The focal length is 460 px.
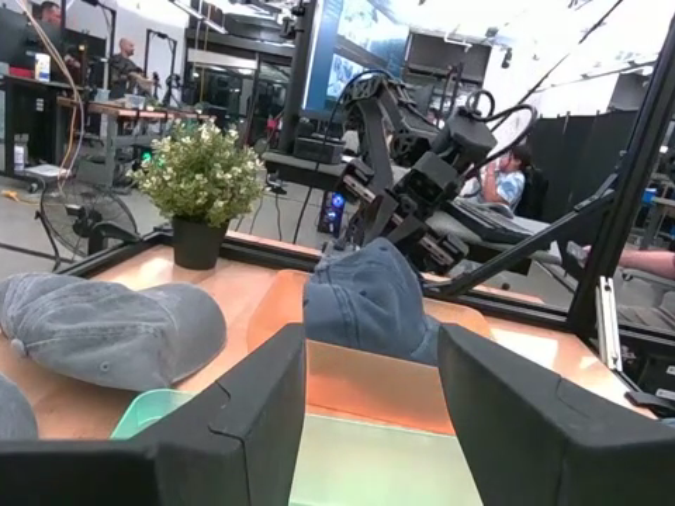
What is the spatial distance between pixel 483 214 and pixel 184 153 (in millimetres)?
868

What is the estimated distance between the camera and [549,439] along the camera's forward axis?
62 millimetres

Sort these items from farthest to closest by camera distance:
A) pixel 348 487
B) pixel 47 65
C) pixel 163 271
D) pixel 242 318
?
pixel 47 65 → pixel 163 271 → pixel 242 318 → pixel 348 487

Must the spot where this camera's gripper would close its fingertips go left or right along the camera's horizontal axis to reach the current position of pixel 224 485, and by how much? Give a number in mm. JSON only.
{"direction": "left", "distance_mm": 20}

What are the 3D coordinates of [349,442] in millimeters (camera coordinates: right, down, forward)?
(10, 160, 383)

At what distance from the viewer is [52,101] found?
14.426ft

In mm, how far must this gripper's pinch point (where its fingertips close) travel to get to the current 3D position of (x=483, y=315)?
708

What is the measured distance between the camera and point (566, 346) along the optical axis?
708 millimetres

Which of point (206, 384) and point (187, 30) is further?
point (187, 30)

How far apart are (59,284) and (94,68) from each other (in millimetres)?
5198

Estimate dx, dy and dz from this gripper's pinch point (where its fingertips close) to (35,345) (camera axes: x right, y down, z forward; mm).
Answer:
(-246, 53, 241)

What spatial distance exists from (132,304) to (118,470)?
42.2 centimetres

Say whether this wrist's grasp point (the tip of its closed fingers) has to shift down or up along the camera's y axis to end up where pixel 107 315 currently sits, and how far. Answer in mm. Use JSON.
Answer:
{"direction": "down", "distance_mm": 33}

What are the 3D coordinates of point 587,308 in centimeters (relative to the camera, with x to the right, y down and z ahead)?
(41.2, 9.2, 75.9)

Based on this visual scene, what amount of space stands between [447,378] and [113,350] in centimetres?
32.5

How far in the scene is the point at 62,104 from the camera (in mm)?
4416

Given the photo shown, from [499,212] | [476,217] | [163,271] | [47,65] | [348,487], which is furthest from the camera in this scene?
[47,65]

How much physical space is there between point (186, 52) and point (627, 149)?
530.9cm

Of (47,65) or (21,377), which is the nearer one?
(21,377)

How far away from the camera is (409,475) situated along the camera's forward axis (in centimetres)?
35.9

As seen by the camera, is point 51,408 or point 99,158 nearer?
point 51,408

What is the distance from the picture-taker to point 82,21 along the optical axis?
4.658 metres

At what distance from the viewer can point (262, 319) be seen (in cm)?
57.8

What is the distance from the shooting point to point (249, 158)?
676 mm

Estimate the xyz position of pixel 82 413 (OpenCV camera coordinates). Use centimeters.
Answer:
(-20.3, 12.8, 35.1)

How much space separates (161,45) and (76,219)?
3.337 metres

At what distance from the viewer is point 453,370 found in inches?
3.72
